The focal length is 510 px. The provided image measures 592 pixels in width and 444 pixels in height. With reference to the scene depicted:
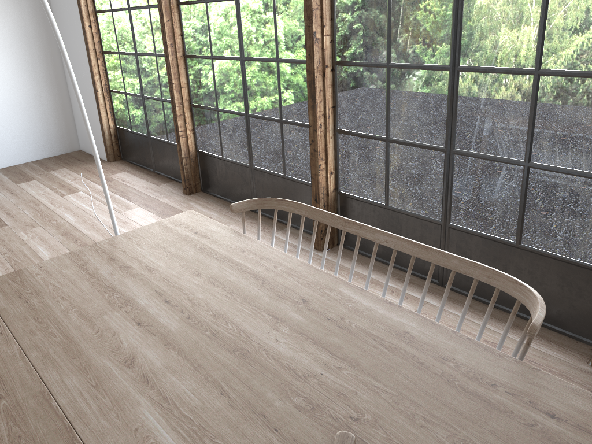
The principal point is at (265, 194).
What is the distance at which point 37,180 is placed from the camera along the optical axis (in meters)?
5.68

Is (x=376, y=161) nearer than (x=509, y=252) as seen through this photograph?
No

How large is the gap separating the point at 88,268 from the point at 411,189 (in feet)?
6.19

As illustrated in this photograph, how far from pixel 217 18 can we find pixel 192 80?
0.69 metres

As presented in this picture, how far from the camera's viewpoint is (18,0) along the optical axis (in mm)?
5986

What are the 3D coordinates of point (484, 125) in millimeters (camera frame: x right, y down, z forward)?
(1088, -347, 2549)

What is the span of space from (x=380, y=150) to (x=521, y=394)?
2048 millimetres

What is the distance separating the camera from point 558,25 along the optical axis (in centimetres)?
217

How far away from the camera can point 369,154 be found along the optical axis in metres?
3.18

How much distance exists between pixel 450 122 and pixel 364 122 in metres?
0.58

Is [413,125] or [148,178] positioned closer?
[413,125]

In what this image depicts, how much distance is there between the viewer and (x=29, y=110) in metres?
6.34

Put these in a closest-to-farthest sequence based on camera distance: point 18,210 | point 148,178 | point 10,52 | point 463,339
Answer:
point 463,339, point 18,210, point 148,178, point 10,52

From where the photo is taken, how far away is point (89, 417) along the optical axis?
1.23 m

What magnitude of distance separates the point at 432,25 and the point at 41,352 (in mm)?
2301

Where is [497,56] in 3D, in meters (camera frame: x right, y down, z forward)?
(1.09, -0.65, 2.41)

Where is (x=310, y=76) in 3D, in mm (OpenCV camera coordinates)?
(272, -737, 3174)

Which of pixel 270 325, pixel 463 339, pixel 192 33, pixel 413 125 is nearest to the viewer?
pixel 463 339

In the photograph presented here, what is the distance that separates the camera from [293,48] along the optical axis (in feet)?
11.3

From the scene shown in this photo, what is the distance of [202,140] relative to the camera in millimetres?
4667

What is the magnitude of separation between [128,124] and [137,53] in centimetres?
93

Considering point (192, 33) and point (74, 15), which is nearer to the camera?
point (192, 33)

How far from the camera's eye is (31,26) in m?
6.14
